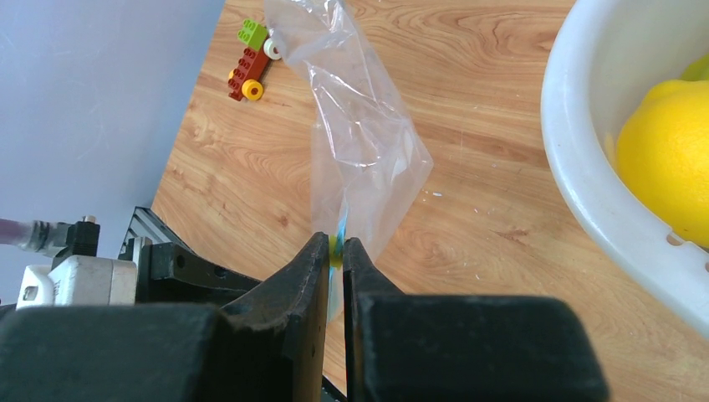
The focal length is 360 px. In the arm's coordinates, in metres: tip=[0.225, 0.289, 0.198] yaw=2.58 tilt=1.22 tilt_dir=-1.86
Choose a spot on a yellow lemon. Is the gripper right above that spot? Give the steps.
Yellow lemon: pixel (663, 138)
Where the gripper would land: (477, 267)
Offset right in the picture ≈ 0.120 m
Offset up in the picture ≈ 0.050 m
Picture right, in the arm's axes = (cos(yaw), sin(yaw)) = (cos(2.58), sin(2.58)) = (-0.846, 0.533)
Picture up, in the arm's axes = (-sin(yaw), cos(yaw)) = (-0.533, -0.846)
Move = offset right × picture right + offset up × picture up = 0.120 × (-0.846, 0.533) + 0.050 × (-0.533, -0.846) = (-0.128, 0.022) m
New position = tip + move = (0.225, 0.289) + (-0.128, 0.022) = (0.097, 0.311) m
Distance to move = √((-0.128)² + 0.022²) = 0.130 m
Lined up (within 0.02 m)? 0.130 ≥ 0.02, so no
